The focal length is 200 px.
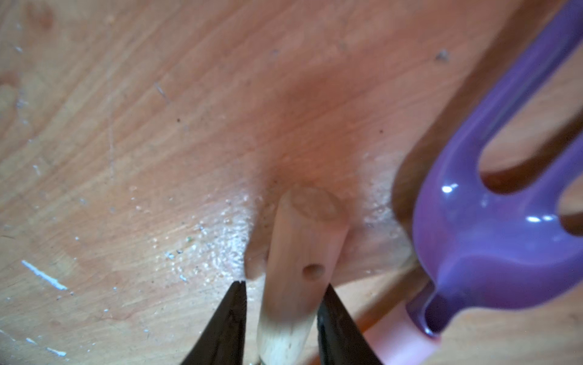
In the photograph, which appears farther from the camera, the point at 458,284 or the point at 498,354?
the point at 498,354

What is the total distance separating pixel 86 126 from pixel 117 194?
0.028m

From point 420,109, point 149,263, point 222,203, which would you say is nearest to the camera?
point 420,109

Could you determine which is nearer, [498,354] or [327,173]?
[327,173]

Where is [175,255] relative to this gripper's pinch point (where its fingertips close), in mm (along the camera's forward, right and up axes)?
(7, -56, 15)

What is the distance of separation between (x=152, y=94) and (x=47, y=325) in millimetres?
192

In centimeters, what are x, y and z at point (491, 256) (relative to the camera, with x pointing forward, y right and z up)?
(7.6, 7.7, -2.7)

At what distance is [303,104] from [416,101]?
0.035 metres

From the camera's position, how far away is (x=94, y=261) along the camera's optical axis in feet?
0.368

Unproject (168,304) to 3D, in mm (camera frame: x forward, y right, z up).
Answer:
(119, -69, -68)

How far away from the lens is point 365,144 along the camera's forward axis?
2.76 inches

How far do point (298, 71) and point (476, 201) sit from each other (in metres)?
0.071

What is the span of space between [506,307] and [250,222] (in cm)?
10.2

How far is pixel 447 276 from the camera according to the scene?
0.078 meters

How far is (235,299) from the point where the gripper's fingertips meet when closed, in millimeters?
26

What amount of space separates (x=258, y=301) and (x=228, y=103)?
0.093 metres

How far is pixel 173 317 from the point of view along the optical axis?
123mm

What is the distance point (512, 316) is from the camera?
9.2 cm

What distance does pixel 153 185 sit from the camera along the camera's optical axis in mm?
88

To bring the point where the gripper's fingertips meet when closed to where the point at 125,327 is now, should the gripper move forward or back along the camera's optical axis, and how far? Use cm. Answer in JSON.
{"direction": "forward", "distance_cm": 3.9}

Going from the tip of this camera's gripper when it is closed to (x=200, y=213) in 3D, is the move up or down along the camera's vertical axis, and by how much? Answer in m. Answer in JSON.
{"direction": "up", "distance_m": 0.036}

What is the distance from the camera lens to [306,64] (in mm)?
63

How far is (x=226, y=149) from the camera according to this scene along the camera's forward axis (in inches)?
3.04

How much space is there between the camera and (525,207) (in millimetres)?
66

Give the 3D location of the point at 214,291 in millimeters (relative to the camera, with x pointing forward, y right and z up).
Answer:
(109, -38, -56)

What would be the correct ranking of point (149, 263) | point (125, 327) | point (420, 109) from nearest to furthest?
point (420, 109)
point (149, 263)
point (125, 327)

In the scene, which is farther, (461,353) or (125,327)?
(125,327)
